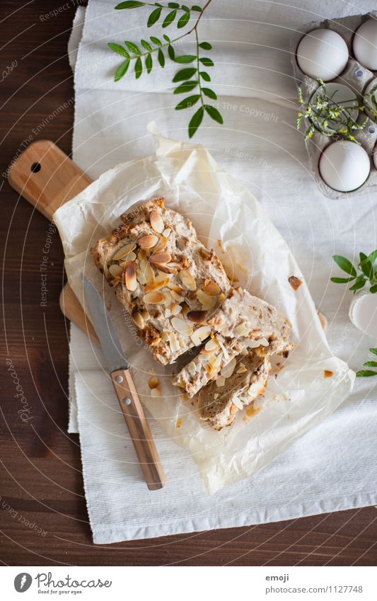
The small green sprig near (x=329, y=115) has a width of 4.1 cm.
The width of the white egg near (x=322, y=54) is 4.5 cm.
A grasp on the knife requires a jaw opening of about 1.8 cm.
